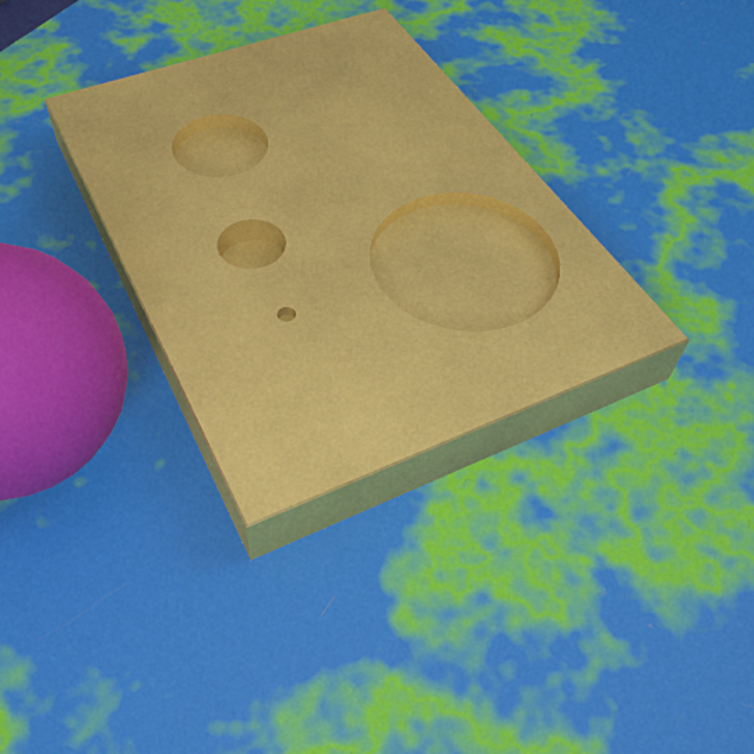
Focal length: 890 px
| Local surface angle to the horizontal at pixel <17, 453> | 77° |
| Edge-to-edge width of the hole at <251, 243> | 0.7 in |
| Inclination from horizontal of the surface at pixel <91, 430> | 89° |
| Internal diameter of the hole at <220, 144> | 1.1 in |
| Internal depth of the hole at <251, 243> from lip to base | 0.3 in |
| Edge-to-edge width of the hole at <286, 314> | 0.2 in |
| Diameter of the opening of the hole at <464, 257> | 2.0 in |
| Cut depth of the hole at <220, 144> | 0.2 in |
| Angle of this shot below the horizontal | 54° |
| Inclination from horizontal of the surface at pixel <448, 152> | 0° |
